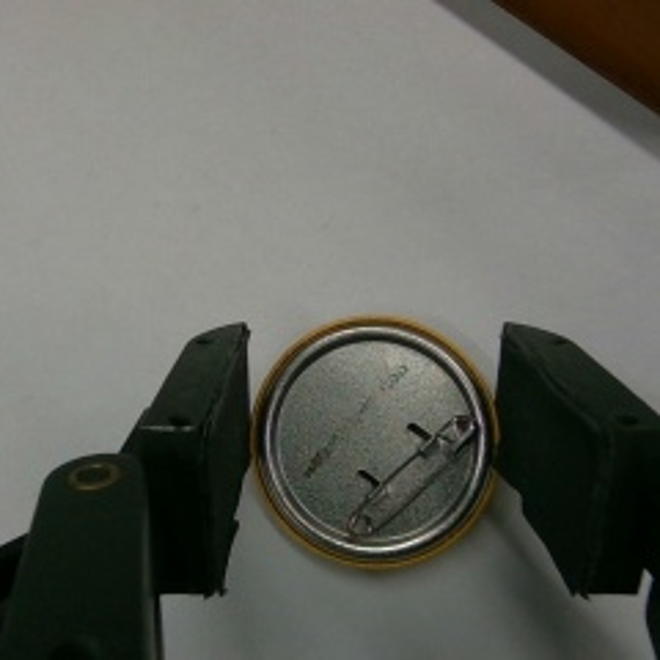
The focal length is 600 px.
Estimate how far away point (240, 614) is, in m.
0.105
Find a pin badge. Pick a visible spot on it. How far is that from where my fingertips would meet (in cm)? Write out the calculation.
Where the fingertips would meet: pixel (368, 364), depth: about 11.2 cm
Pin badge: pixel (372, 438), depth: about 9.1 cm
Ahead = object depth - fingertip depth = 9.1 - 11.2 = -2.1 cm
Right of the fingertips: about -0.1 cm
Down from the fingertips: about 1.0 cm
Total distance = sqrt(ahead^2 + right^2 + down^2) = sqrt((-2.1)^2 + (-0.1)^2 + 1.0^2) = 2.3 cm
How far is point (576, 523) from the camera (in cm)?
7.3
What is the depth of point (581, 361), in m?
0.083
